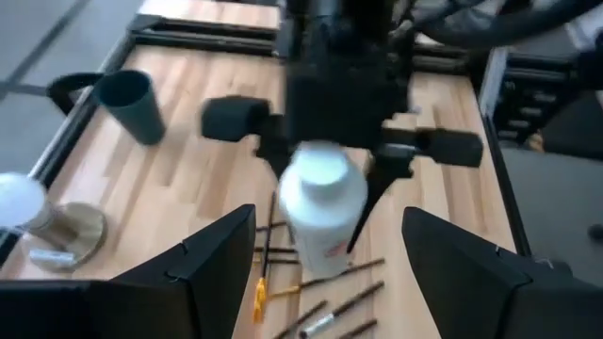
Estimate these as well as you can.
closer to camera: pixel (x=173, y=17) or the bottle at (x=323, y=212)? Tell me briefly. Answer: It's the bottle at (x=323, y=212).
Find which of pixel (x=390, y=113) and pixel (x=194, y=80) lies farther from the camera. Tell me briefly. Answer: Pixel (x=194, y=80) is the farther one.
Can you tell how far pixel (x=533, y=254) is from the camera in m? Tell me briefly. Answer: 0.447 metres.
